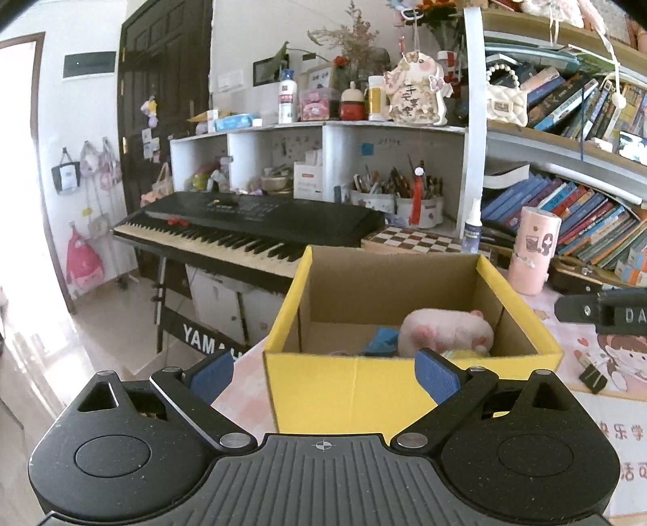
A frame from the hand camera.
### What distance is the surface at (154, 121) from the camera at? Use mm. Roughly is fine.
1468

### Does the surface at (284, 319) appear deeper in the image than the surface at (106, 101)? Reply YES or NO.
NO.

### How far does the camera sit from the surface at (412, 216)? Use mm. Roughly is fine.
704

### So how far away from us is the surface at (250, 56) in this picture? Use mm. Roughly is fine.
1016

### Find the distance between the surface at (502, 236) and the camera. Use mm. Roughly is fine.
627

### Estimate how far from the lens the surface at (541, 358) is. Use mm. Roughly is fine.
182

